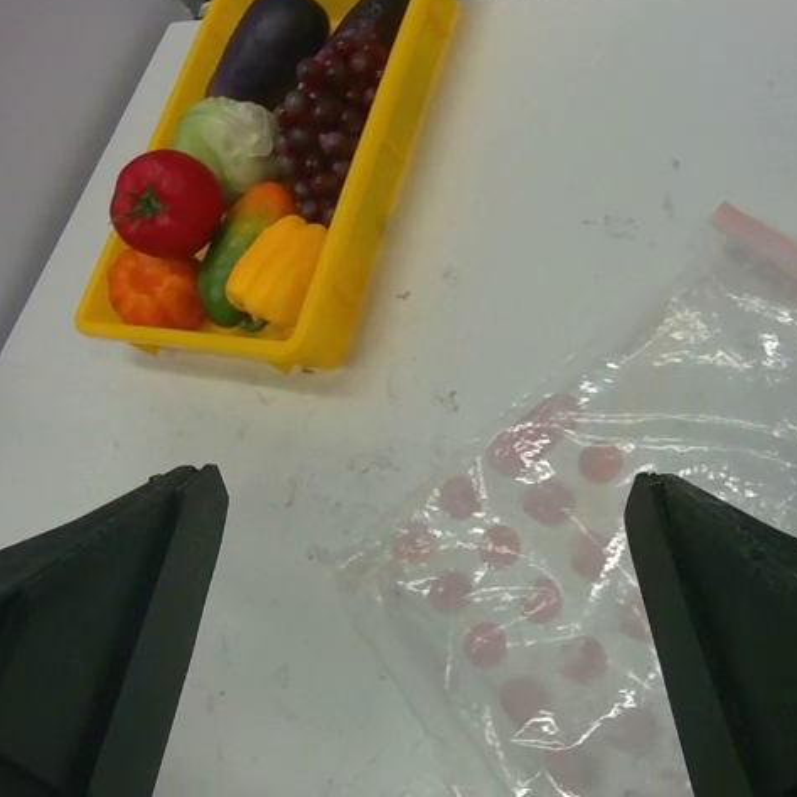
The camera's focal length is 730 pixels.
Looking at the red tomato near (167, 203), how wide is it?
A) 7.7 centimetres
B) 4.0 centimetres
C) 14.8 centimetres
A
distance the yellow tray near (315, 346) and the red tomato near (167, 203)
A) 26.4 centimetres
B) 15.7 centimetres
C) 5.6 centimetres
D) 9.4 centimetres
B
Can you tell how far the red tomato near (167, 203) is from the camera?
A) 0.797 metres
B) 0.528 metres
B
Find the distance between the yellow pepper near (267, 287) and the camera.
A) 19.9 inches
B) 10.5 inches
A
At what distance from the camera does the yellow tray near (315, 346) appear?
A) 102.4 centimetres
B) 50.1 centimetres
B
